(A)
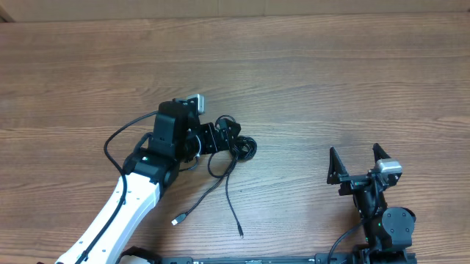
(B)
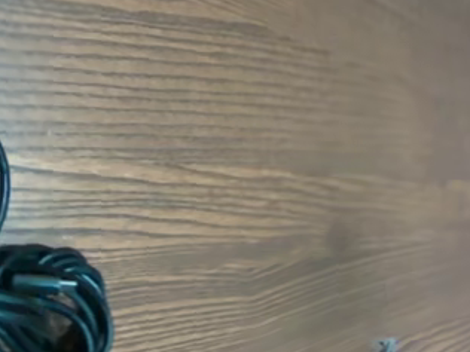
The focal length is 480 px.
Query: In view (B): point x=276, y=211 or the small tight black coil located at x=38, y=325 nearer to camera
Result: The small tight black coil located at x=38, y=325.
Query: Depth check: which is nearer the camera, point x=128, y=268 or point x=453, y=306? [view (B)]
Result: Point x=128, y=268.
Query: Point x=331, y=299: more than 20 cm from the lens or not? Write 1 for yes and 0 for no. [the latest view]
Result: 1
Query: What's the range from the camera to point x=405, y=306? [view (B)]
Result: About 51.9 cm.
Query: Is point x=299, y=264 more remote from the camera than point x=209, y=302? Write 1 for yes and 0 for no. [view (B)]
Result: 1
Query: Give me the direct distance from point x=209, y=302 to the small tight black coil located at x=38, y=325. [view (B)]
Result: About 12.8 cm.
